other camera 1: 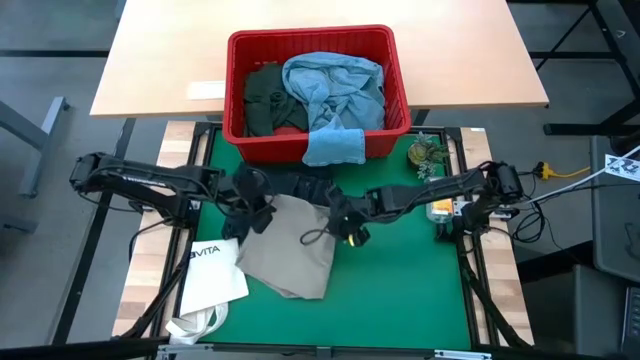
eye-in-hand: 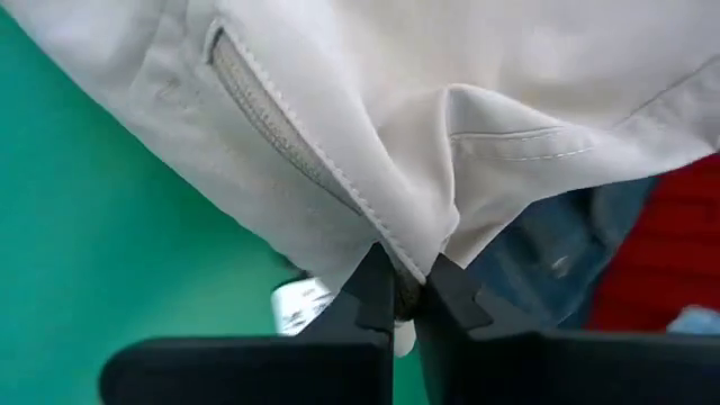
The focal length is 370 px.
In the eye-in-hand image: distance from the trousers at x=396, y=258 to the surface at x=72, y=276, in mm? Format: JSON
{"result_mm": 161}
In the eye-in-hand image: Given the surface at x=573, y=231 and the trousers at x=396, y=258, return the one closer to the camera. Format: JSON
{"result": "trousers at x=396, y=258"}
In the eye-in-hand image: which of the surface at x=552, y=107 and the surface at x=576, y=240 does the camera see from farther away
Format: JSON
{"result": "surface at x=576, y=240"}
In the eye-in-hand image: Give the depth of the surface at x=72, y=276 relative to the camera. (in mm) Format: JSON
{"result_mm": 165}
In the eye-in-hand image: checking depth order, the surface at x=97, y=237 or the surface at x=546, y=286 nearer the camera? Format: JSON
{"result": "surface at x=97, y=237"}
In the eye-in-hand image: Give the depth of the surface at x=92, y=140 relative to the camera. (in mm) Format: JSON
{"result_mm": 167}
